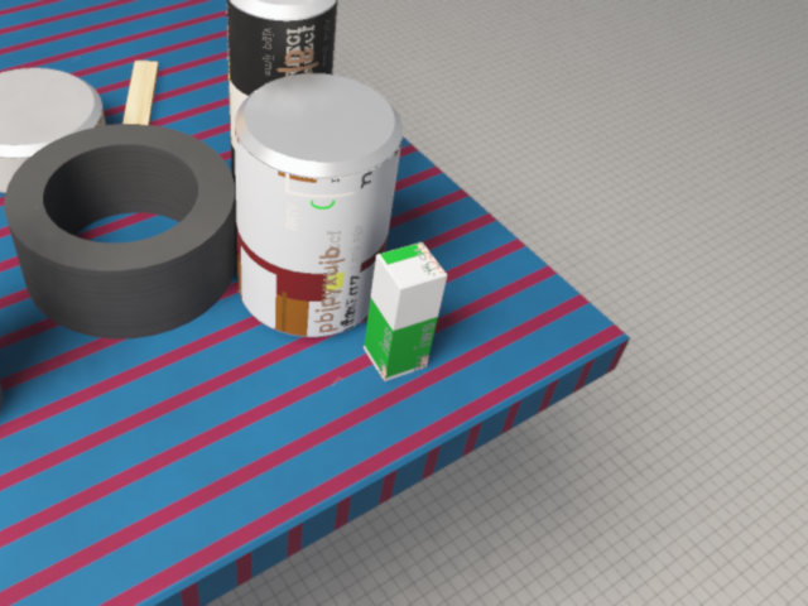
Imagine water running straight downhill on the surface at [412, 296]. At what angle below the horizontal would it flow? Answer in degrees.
90
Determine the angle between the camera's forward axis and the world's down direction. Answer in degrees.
43
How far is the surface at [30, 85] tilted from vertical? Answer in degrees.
90
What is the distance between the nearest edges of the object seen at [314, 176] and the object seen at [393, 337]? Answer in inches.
0.5
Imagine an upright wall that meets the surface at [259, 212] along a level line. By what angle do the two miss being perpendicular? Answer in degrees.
90
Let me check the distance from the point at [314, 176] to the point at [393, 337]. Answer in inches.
3.4
